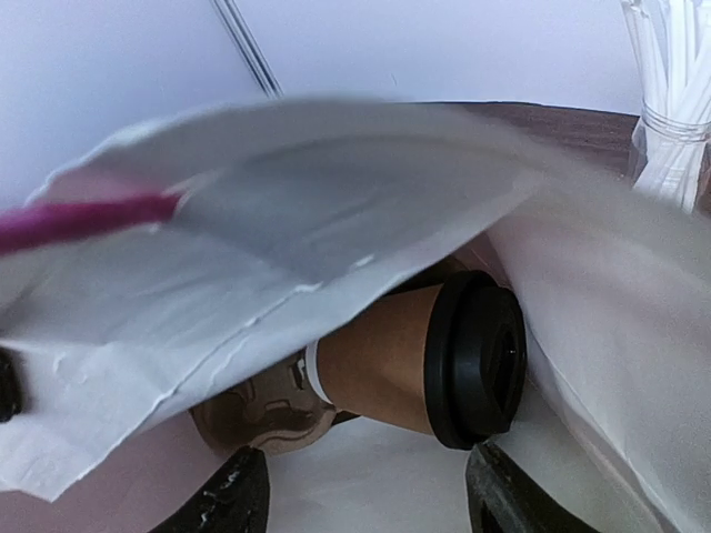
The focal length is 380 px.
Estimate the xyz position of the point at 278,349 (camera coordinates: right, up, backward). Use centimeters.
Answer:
(-1.7, -1.8, -7.7)

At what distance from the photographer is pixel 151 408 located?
7.1 centimetres

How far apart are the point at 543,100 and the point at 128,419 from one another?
57.4 cm

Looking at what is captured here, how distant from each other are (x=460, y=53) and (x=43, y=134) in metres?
0.670

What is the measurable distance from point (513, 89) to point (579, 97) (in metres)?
0.099

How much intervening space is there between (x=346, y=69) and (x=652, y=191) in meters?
0.557

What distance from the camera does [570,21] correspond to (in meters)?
0.361

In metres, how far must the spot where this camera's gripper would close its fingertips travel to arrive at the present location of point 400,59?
0.609

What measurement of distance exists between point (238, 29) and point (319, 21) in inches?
8.09

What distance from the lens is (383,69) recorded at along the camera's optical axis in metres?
0.589

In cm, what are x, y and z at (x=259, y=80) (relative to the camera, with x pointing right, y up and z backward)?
(-22.3, 40.3, -74.5)

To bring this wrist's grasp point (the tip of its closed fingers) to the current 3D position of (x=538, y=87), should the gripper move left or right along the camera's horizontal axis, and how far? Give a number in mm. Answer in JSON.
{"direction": "right", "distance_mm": 251}

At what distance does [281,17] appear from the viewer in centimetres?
60.1

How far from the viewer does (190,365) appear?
7.1 centimetres

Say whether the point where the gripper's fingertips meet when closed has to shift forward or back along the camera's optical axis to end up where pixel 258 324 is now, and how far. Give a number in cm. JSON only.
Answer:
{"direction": "back", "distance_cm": 1.9}

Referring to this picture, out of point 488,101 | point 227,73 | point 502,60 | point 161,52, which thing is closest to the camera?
point 502,60

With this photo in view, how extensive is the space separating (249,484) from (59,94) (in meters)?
0.672

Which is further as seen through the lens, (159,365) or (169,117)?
(169,117)

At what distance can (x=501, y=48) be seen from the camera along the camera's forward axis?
0.447m

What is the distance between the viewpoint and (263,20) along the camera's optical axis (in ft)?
2.055

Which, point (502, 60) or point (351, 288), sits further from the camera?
point (502, 60)

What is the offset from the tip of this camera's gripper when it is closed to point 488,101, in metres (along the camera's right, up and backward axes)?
(0.194, 0.303, -0.429)

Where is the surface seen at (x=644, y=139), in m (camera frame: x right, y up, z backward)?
(0.224, 0.098, -0.228)

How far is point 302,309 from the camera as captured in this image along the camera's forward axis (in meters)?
0.074

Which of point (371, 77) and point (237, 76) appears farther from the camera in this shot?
point (237, 76)

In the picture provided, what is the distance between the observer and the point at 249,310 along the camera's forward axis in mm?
71

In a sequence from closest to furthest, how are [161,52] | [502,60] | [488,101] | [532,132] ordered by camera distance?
[532,132] < [502,60] < [488,101] < [161,52]
